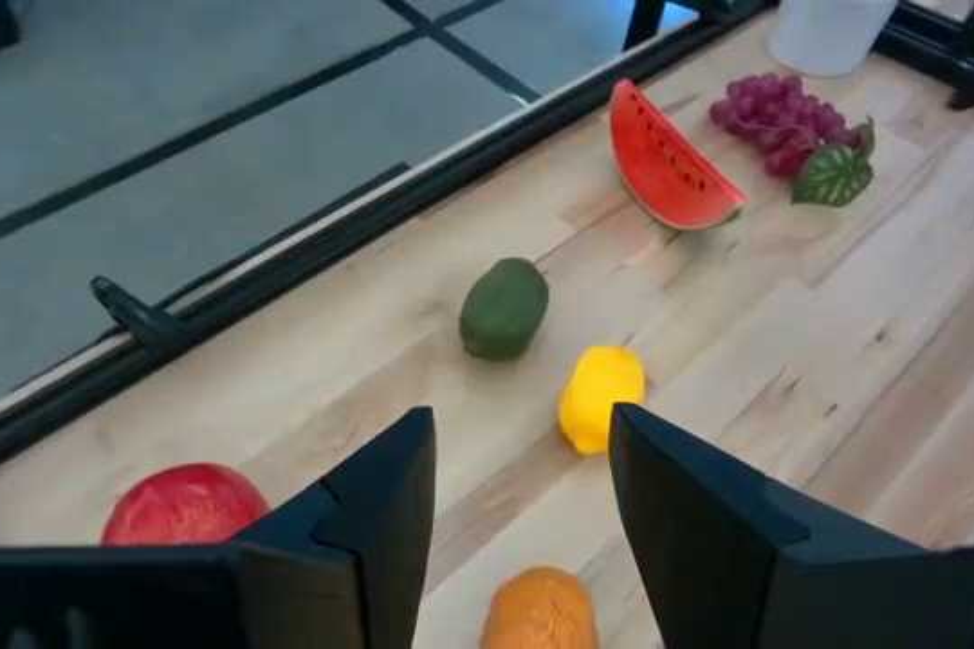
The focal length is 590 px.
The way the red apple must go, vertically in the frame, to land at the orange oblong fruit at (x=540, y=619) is down.
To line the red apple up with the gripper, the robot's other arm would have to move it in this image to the right.
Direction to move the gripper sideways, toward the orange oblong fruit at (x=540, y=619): right.
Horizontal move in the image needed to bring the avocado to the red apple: left.
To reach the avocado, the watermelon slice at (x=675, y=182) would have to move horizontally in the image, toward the left.
